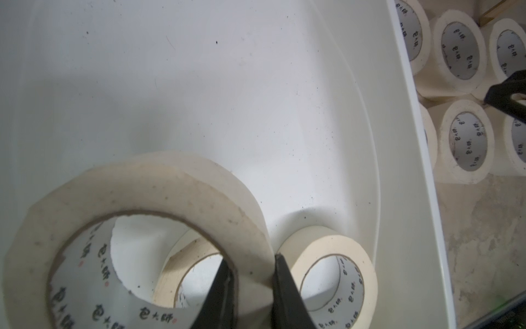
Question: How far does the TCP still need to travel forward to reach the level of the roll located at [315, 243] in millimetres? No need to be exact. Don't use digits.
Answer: Seventy millimetres.

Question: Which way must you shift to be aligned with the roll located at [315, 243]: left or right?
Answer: Right.

